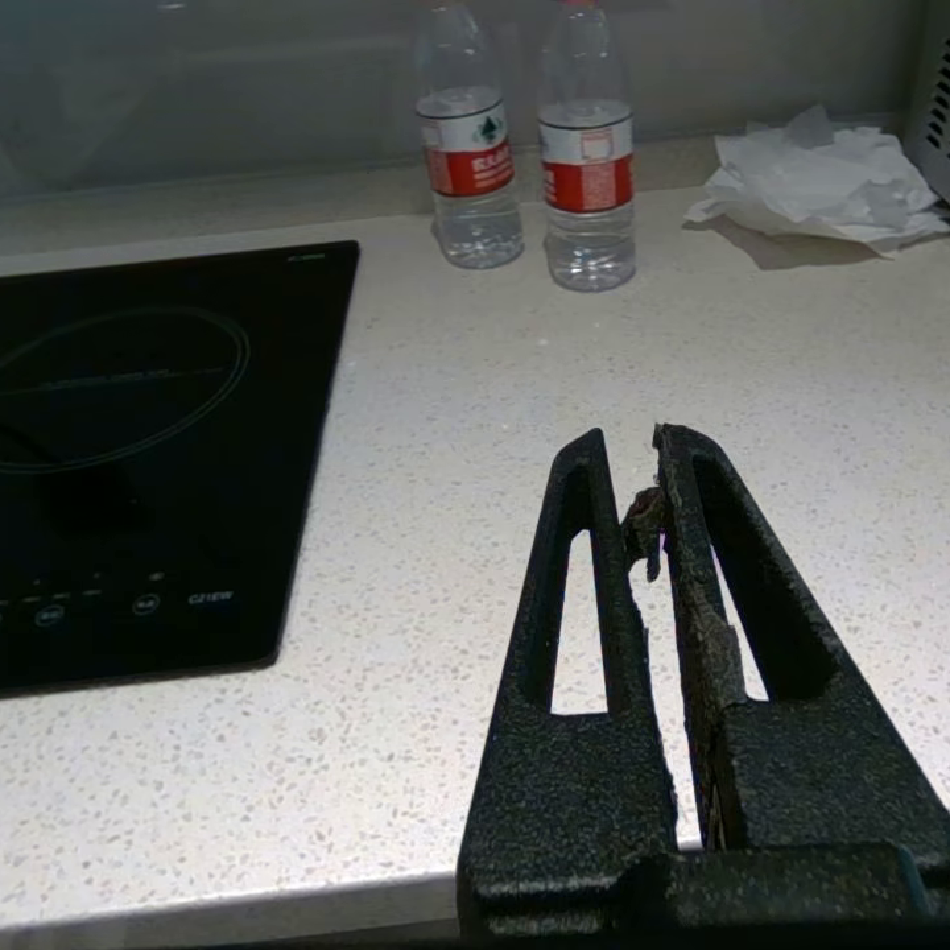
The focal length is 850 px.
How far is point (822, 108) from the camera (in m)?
0.731
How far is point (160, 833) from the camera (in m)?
0.326
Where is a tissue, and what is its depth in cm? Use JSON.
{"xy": [821, 180], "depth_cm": 66.4}
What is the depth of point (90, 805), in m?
0.336
